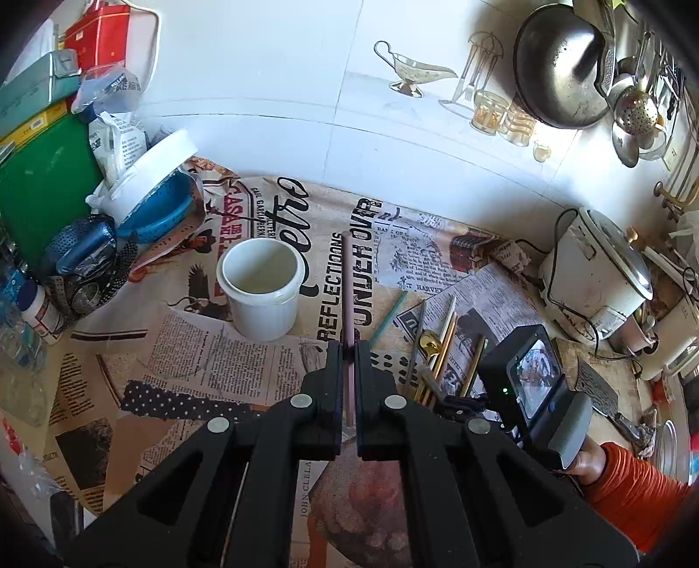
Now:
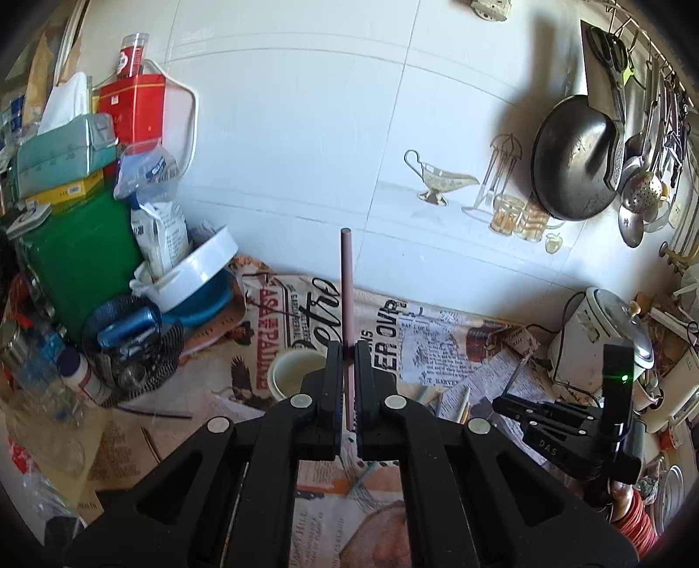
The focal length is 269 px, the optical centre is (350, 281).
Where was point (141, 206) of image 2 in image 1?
[97, 116]
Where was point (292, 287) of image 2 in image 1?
[257, 192]
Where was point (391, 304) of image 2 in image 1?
[365, 203]
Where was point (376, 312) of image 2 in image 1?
[349, 215]
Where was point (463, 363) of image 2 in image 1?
[447, 271]
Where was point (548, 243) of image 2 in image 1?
[537, 150]
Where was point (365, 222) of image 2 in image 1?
[333, 115]
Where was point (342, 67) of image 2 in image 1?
out of view
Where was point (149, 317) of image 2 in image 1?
[104, 232]
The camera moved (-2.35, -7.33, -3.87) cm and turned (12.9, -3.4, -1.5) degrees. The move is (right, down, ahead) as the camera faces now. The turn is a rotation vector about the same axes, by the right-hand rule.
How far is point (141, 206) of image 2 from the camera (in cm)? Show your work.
Match in image 1: (97, 116)
Lens distortion: too large to triangulate
Depth by eye ~ 27.2 cm
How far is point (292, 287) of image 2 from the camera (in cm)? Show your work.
Match in image 1: (257, 192)
Lens distortion: too large to triangulate
Depth by eye ~ 52.4 cm
